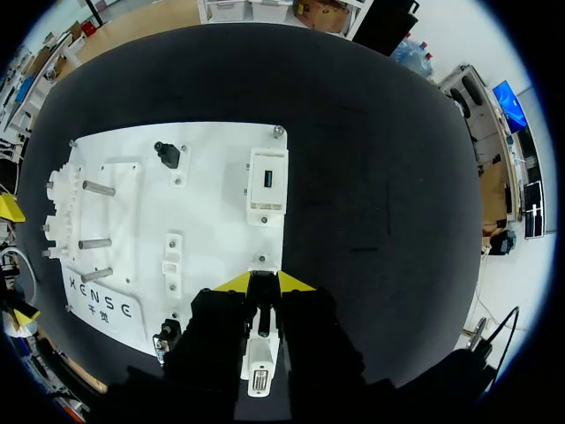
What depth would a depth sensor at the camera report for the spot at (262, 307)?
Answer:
0.090 m
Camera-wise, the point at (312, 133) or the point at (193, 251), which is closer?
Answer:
The point at (193, 251)
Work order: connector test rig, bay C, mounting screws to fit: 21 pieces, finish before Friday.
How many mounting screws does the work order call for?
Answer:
21 pieces
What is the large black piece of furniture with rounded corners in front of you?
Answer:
Table
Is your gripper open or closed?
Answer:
Closed
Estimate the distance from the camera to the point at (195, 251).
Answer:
0.140 m
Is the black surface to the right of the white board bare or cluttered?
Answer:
Bare
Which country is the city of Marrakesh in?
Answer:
Morocco
